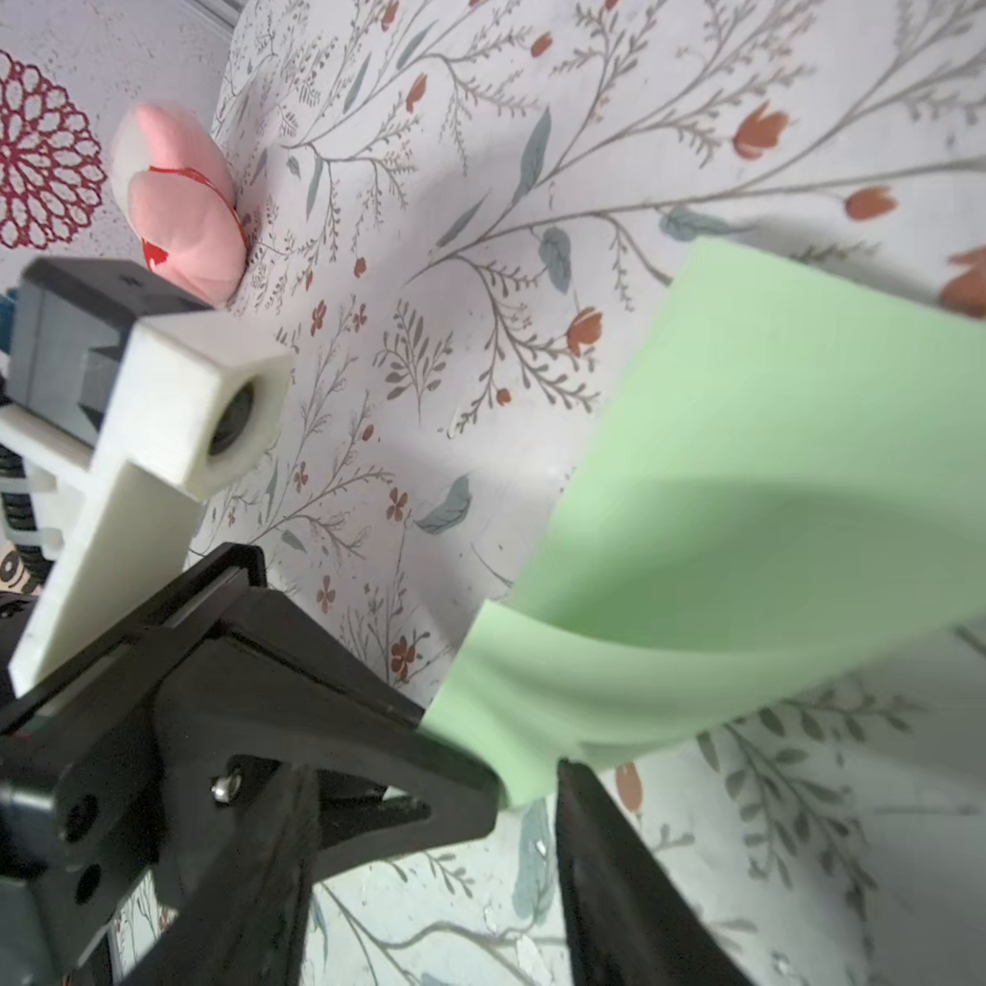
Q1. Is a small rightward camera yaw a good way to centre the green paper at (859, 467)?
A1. yes

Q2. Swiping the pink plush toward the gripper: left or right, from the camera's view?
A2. right

